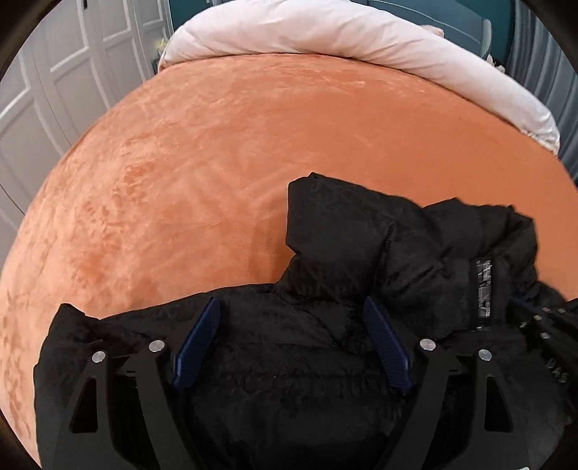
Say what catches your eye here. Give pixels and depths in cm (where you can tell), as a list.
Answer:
- jacket (361, 246): 11.0 cm
- white duvet (325, 32)
- label strip (483, 293)

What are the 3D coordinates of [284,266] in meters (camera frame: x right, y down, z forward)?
(-0.004, 0.015, 0.141)

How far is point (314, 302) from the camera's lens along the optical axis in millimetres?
117

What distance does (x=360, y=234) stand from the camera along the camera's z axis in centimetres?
11.2

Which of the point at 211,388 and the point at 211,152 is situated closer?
the point at 211,388

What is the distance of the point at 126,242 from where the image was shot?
151mm

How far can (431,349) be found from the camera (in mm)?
65

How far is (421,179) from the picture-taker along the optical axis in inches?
7.50

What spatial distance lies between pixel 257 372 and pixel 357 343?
0.052 meters

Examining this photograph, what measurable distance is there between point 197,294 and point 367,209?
113 millimetres

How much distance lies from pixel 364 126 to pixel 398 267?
209mm

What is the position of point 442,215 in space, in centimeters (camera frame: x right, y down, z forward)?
(10.9, -1.9, 13.3)

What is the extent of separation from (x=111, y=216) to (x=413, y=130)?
0.373m

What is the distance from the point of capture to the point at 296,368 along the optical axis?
0.093 meters

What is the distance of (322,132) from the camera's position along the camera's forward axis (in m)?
0.227

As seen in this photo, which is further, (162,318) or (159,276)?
(159,276)

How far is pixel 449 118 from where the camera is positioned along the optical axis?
0.957 ft
